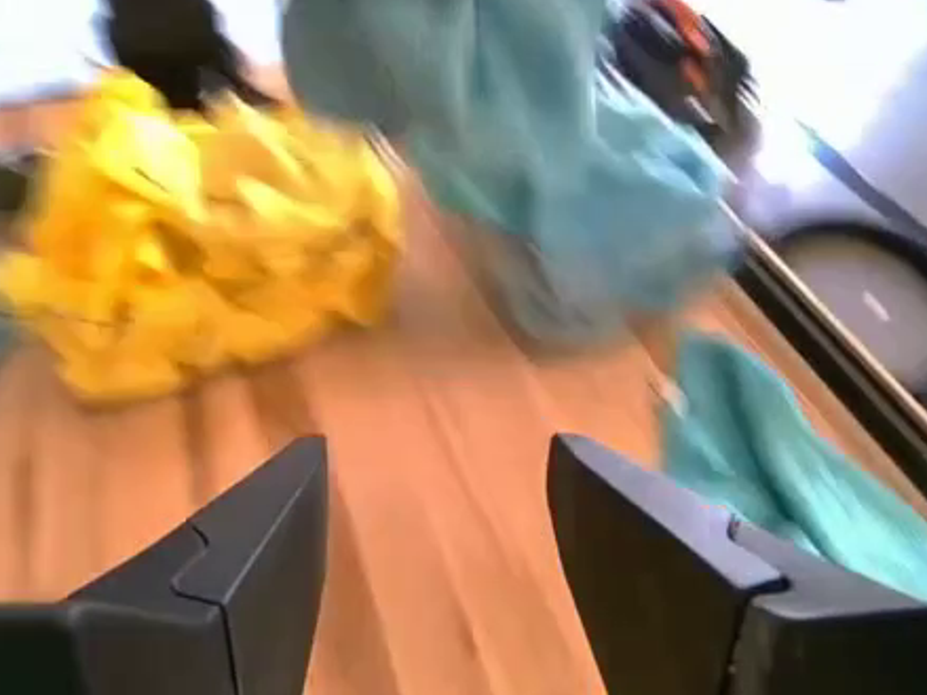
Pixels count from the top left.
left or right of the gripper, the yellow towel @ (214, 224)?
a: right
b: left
b: left
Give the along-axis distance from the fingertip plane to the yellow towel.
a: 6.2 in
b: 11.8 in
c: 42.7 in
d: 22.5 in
b: 11.8 in
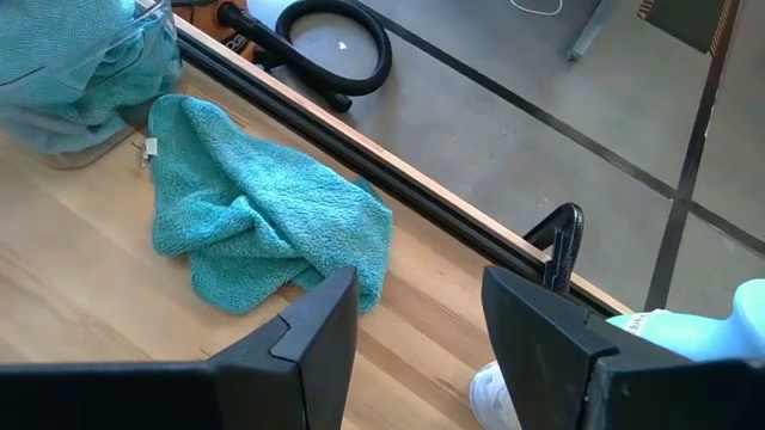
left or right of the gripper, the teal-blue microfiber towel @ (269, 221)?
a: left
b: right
a: left
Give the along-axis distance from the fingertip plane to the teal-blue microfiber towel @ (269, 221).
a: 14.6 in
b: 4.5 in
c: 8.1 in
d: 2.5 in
c: 8.1 in
